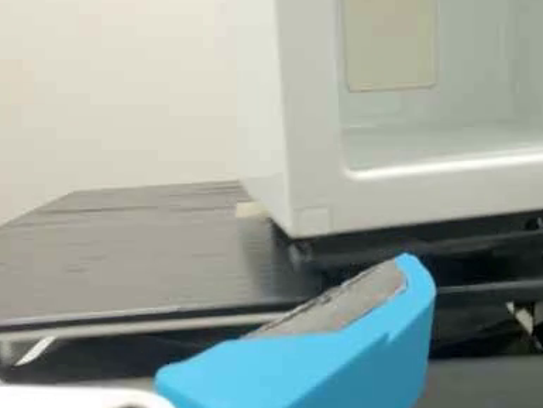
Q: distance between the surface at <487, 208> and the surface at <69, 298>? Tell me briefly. Just about 28.1 cm.
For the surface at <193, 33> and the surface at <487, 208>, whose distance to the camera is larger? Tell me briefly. The surface at <193, 33> is deeper.
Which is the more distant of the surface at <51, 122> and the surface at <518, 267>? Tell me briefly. The farther one is the surface at <51, 122>.
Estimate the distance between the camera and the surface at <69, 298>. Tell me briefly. The camera is 44.1 cm from the surface at <69, 298>.
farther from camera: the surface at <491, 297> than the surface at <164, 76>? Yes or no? No
